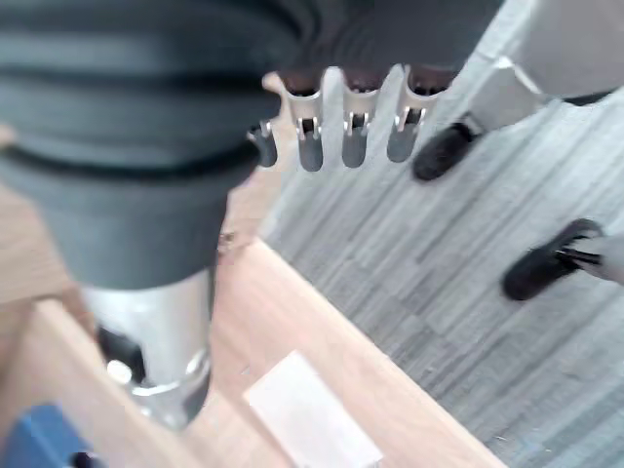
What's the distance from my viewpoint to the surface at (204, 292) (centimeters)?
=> approximately 8.7cm
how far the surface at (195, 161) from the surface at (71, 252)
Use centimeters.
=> approximately 3.5cm
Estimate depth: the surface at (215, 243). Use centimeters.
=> approximately 8.2cm
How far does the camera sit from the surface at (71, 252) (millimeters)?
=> approximately 68mm
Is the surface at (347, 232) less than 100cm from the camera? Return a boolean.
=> true
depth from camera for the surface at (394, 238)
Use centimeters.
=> approximately 70.8cm
